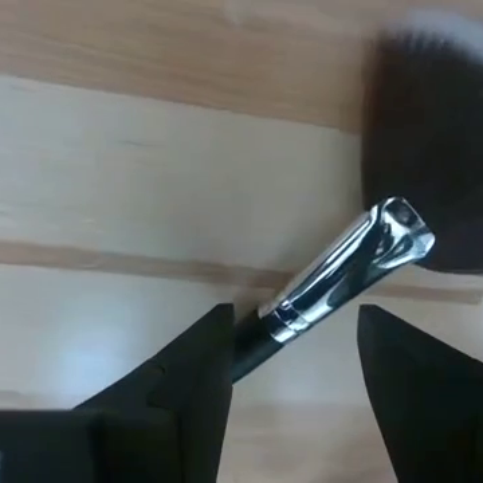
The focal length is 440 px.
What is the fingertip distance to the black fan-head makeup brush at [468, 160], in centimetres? Roughly 5.6 cm.
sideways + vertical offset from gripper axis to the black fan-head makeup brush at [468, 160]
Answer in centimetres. 4.0 cm right and 3.8 cm up.
